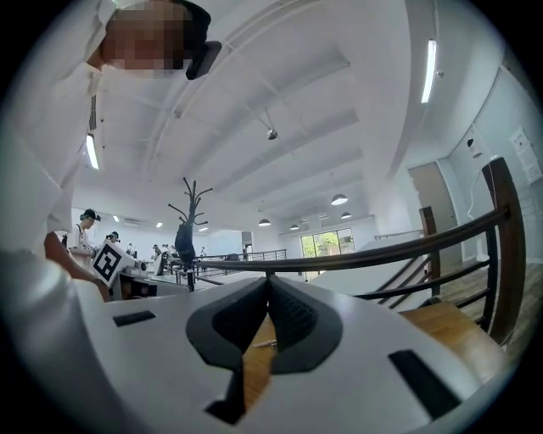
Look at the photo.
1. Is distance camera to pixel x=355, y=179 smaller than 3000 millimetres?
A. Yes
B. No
B
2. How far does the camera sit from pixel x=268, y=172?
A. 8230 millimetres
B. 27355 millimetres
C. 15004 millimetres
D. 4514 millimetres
D
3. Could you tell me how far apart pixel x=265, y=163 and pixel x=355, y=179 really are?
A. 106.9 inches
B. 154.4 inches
B
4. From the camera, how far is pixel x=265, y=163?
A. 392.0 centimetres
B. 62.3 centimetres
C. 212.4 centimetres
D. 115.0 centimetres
A
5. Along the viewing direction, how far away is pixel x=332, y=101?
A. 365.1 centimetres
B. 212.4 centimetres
B
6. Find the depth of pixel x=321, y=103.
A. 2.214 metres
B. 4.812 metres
A
